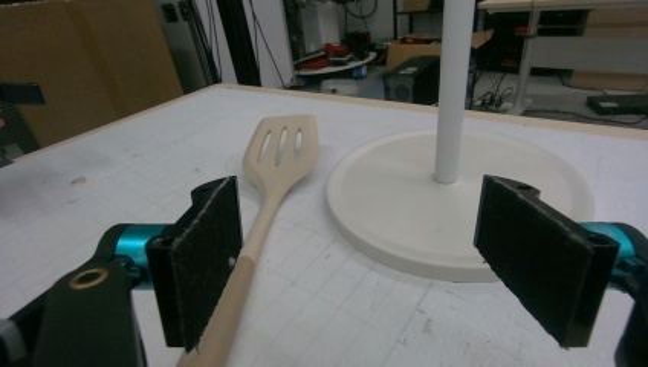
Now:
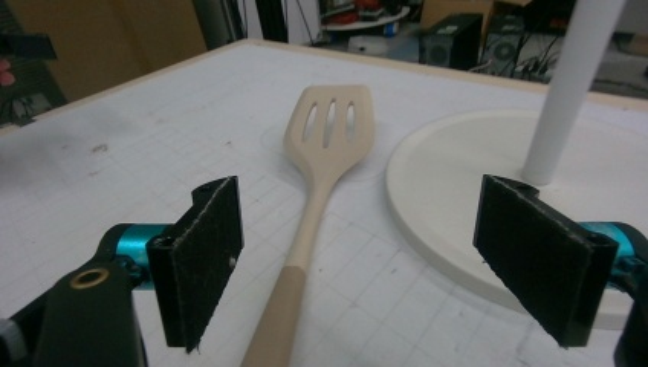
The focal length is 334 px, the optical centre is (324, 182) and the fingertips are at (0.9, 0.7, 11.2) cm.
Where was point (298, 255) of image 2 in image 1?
[250, 251]
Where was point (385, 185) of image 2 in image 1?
[326, 193]
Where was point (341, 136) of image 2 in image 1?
[290, 156]
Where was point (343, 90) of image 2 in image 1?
[292, 120]
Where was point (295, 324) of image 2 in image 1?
[243, 300]
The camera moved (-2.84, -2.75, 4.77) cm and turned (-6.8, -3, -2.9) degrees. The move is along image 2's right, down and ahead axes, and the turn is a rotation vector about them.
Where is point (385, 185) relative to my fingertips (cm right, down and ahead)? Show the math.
In image 1: (326, 193)
Lens distortion: small
Without the rotation = (326, 193) rotated by (6.8, 3, 2.9) degrees = (344, 154)
Disparity in x = 344 - 385 = -41 px
Pixels from centre = 344 - 324 = 20 px
Depth = (focal length * move right - pixels from centre * move ahead) / disparity = (334 * (-2.84) - 20 * 4.77) / (-41) = (-948.56 - 95.4) / (-41) = -1043.96 / (-41) = 25.5 cm
Right of the camera = (x - centre x) * depth / focal length = (385 - 324) * 25.5 / 334 = 4.7 cm
Down from the camera = (y - centre y) * depth / focal length = (185 - 182) * 25.5 / 334 = 0.2 cm
Offset = (right, down, depth) - fingertips = (4.7, 0.2, 25.5) - (0.9, 0.7, 11.2) = (3.8, -0.5, 14.3) cm
Between the fingers? no
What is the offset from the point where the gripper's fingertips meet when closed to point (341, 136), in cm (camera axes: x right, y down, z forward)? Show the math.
In image 1: (290, 156)
Lens distortion: small
Without the rotation = (290, 156) rotated by (6.8, 3, 2.9) degrees = (310, 114)
Disparity in x = 310 - 341 = -31 px
Pixels from centre = 310 - 324 = -14 px
Depth = (focal length * move right - pixels from centre * move ahead) / disparity = (334 * (-2.84) - (-14) * 4.77) / (-31) = (-948.56 - (-66.78)) / (-31) = -881.78 / (-31) = 28.4 cm
Right of the camera = (x - centre x) * depth / focal length = (341 - 324) * 28.4 / 334 = 1.4 cm
Down from the camera = (y - centre y) * depth / focal length = (136 - 182) * 28.4 / 334 = -3.9 cm
Offset = (right, down, depth) - fingertips = (1.4, -3.9, 28.4) - (0.9, 0.7, 11.2) = (0.5, -4.6, 17.2) cm
Between the fingers? no
